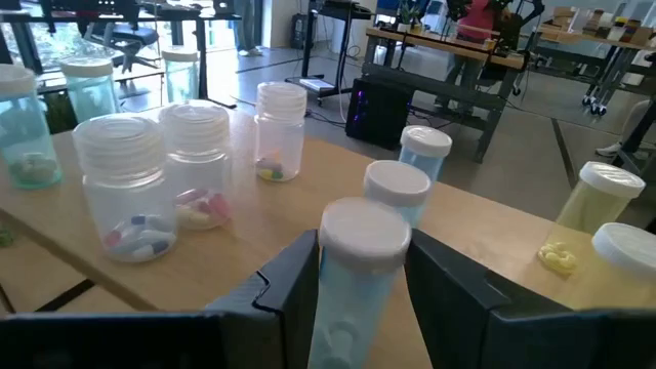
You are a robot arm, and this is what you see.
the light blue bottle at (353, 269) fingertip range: 2.2 centimetres
